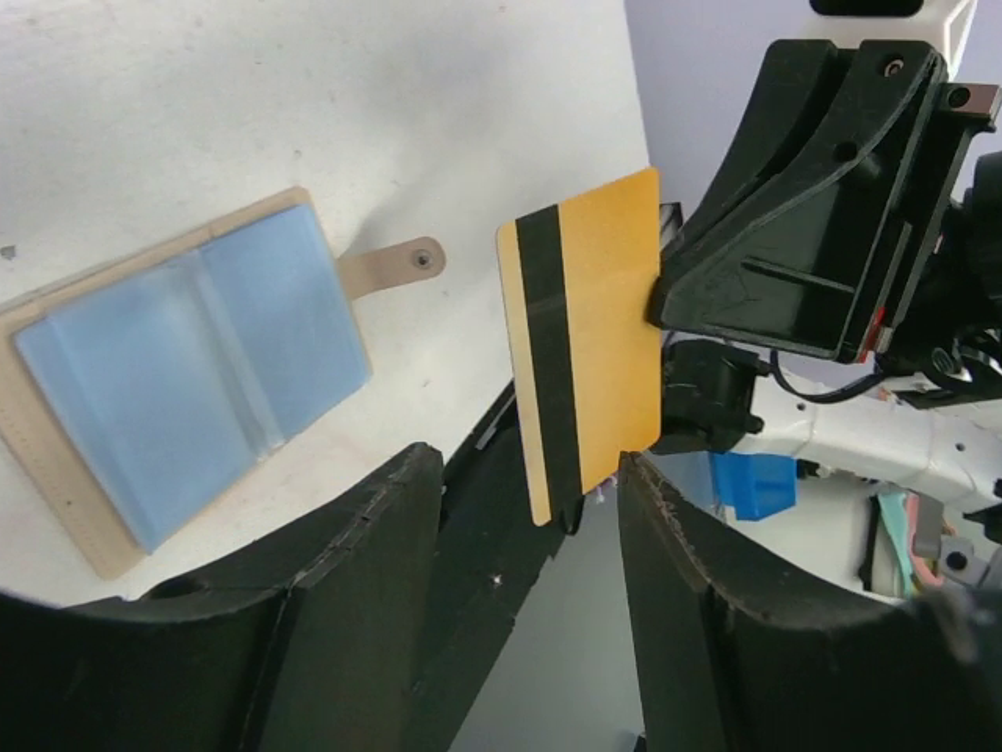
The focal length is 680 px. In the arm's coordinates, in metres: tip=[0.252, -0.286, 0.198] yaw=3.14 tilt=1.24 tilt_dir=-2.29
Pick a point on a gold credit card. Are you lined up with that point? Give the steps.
Gold credit card: at (578, 249)
Going straight down, the gripper lands at: (71, 408)
Gap right in the picture ≈ 0.022 m
Gap up in the picture ≈ 0.048 m
Picture right, in the arm's axes = (cos(yaw), sin(yaw)) = (cos(3.14), sin(3.14)) = (-1.000, 0.002)
Picture up, in the arm's axes = (-sin(yaw), cos(yaw)) = (-0.002, -1.000)
Move = gap right × picture right + gap up × picture up = 0.022 × (-1.000, 0.002) + 0.048 × (-0.002, -1.000) = (-0.022, -0.048) m
Target = tip + move = (0.252, -0.286) + (-0.022, -0.048) = (0.230, -0.334) m
Distance to move = √((-0.022)² + (-0.048)²) = 0.053 m
Lined up (within 0.02 m)? 0.053 ≥ 0.02, so no
